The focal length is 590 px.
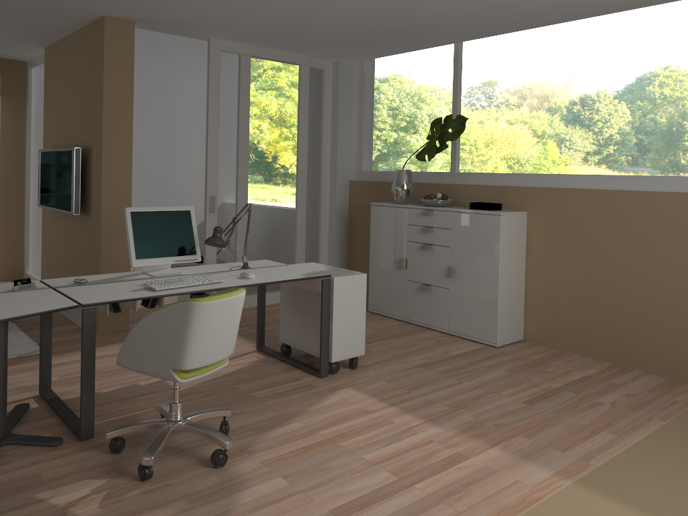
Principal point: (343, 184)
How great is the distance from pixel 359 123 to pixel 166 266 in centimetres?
331

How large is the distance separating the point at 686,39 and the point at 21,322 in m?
5.79

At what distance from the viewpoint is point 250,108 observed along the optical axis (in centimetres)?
593

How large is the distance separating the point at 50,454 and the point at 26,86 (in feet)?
18.0

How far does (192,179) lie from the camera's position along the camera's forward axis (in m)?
8.54

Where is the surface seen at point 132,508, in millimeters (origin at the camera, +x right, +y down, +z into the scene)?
(-852, 1307, 2385)

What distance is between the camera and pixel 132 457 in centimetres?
281

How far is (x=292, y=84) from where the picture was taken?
626 cm

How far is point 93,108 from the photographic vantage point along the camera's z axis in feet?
16.6

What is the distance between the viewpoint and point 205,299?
262cm

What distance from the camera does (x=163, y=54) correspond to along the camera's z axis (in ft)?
26.9

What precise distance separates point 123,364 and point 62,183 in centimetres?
303

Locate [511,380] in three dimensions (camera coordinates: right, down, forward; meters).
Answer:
(1.14, 1.33, 4.01)

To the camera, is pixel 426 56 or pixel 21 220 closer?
pixel 426 56

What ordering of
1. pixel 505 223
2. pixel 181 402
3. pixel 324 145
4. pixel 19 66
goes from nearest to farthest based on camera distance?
pixel 181 402 < pixel 505 223 < pixel 324 145 < pixel 19 66

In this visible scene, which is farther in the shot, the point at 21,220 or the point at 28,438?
the point at 21,220

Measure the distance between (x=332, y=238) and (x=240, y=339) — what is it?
205cm

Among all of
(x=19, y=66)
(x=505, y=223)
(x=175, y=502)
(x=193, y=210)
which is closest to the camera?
(x=175, y=502)

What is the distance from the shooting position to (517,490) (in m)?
2.60

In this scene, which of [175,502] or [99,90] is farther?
[99,90]

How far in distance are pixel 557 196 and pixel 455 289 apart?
1151mm

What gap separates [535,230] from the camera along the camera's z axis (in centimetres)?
492

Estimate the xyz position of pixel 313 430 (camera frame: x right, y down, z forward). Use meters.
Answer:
(-0.16, 1.31, 3.16)
